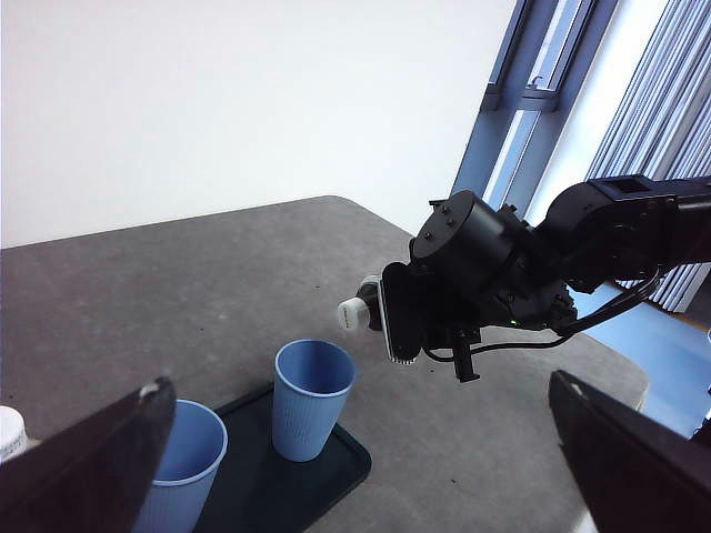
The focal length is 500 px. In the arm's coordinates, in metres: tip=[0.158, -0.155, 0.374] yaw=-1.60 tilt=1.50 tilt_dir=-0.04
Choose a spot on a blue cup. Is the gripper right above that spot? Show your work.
Blue cup: at (314, 380)
Spot straight below the gripper: below the picture
Error right in the picture ≈ 0.000 m
Error up in the picture ≈ 0.351 m
Picture right, in the arm's axes = (cos(yaw), sin(yaw)) = (cos(-1.60), sin(-1.60)) = (-0.029, -1.000)
Picture up, in the arm's axes = (-sin(yaw), cos(yaw)) = (1.000, -0.029)
Move = error right × picture right + error up × picture up = 0.000 × (-0.029, -1.000) + 0.351 × (1.000, -0.029) = (0.351, -0.010) m
Goal = tip + move = (0.158, -0.155) + (0.351, -0.010) = (0.509, -0.165) m
Distance to move = √(0.351² + (-0.010)²) = 0.351 m
Lined up (within 0.02 m)? 0.351 ≥ 0.02, so no
